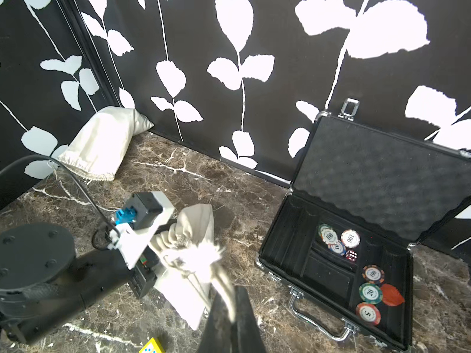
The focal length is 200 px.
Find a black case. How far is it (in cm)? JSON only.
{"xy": [385, 185], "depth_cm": 41.5}
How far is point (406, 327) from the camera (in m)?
0.36
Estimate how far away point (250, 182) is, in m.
0.60
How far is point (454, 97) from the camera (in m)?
0.32
